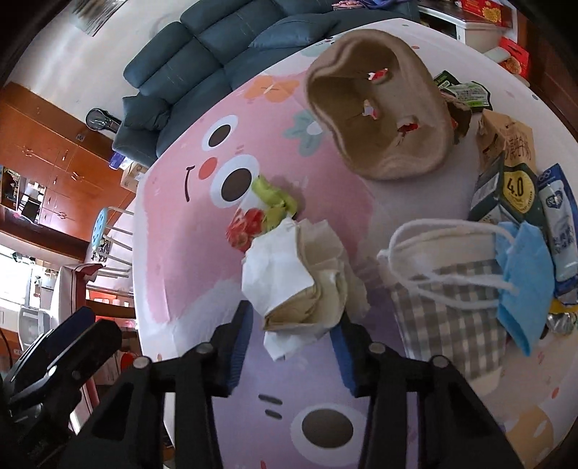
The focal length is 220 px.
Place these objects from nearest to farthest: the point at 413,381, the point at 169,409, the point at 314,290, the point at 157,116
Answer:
the point at 413,381 < the point at 314,290 < the point at 169,409 < the point at 157,116

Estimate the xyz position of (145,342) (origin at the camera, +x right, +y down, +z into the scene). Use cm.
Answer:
(-19.6, 12.9, 23.5)

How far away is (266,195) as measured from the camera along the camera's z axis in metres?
0.162

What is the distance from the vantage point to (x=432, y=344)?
0.078 metres

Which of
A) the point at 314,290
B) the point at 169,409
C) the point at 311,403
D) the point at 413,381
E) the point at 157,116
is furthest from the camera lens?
the point at 157,116

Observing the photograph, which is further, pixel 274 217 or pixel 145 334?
pixel 145 334

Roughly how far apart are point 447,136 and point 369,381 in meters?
0.121

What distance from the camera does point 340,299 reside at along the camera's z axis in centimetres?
10.5

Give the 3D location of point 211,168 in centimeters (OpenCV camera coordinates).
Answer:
(-9.8, -10.1, 25.3)

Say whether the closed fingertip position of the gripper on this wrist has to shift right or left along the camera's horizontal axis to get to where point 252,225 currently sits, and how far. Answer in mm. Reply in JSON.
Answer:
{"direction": "left", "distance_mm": 30}

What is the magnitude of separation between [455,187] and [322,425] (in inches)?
8.06

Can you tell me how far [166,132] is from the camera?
103.2 cm

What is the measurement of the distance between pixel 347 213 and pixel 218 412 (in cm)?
21.7

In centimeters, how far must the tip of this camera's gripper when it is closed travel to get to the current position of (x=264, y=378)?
7.6

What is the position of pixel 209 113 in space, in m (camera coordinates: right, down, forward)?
(-0.139, -0.235, 0.313)

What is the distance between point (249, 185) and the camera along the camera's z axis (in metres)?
0.214

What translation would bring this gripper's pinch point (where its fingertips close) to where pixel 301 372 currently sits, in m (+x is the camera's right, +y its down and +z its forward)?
(0.007, 0.055, 0.015)

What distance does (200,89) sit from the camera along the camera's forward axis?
1.063m

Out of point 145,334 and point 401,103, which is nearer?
point 401,103

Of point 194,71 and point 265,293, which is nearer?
point 265,293

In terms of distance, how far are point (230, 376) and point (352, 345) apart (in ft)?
0.158

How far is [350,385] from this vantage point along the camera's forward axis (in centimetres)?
6.7

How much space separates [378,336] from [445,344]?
5.9 centimetres

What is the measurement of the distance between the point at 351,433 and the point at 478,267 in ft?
0.454

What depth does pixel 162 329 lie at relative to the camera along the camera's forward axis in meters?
0.222

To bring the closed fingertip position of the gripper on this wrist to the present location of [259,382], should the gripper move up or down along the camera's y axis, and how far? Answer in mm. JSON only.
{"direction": "down", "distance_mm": 73}

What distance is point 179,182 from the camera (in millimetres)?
282
